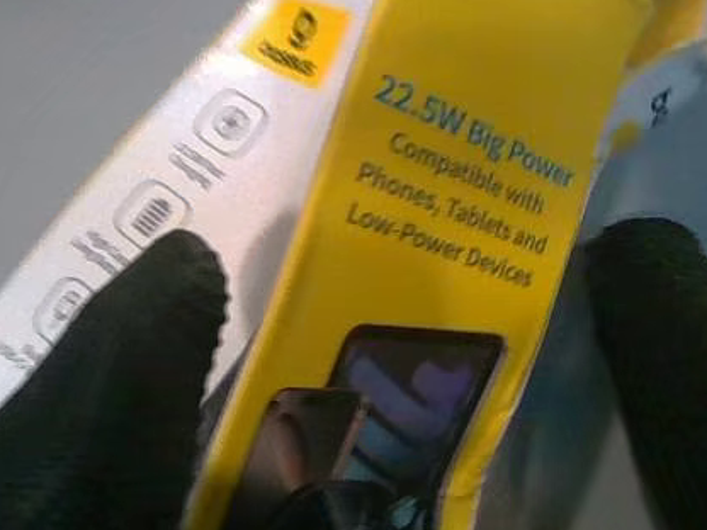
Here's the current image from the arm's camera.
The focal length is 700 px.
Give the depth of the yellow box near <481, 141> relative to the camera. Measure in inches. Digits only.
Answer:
3.3
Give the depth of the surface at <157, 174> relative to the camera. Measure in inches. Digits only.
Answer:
5.4
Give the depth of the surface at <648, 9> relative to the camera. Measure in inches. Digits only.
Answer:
3.4
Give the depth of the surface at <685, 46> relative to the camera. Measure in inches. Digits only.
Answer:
3.6
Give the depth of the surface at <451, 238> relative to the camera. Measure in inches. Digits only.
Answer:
3.3
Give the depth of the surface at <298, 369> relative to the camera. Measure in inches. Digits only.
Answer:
3.1
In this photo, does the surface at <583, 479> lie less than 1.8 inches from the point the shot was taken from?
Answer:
No.
